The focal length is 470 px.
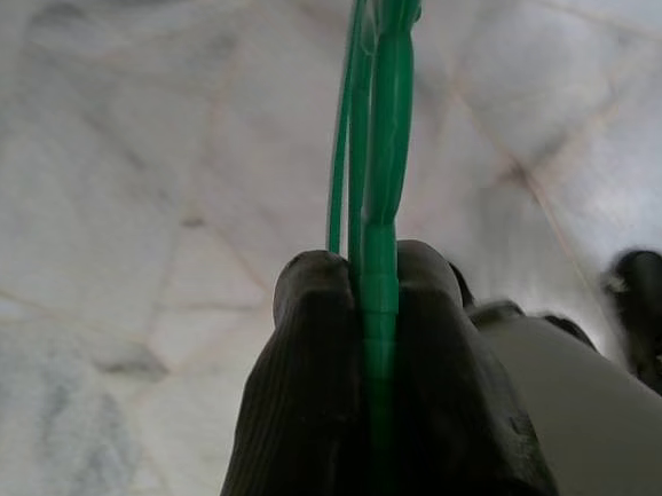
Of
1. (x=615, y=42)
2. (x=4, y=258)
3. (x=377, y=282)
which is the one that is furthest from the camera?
(x=4, y=258)

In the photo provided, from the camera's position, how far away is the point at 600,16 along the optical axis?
592 millimetres

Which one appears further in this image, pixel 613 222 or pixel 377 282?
pixel 613 222

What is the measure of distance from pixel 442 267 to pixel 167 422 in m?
0.719

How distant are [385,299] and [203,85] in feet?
2.144

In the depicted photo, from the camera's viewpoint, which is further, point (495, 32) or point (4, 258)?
point (4, 258)

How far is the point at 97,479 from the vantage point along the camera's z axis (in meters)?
0.721

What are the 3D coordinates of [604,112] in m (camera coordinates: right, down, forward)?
(0.356, -0.176, 0.597)

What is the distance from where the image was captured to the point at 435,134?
0.616 meters

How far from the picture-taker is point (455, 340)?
0.207 feet

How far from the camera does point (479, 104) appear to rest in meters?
0.609

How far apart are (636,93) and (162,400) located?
0.784m

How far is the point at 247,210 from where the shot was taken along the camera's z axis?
2.148 feet

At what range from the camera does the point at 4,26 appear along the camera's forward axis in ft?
2.652

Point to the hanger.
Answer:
(376, 141)

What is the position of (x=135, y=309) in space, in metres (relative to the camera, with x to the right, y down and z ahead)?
(-0.291, 0.092, 0.688)

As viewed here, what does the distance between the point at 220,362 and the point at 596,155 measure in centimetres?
59.0

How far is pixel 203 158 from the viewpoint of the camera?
65.6 cm
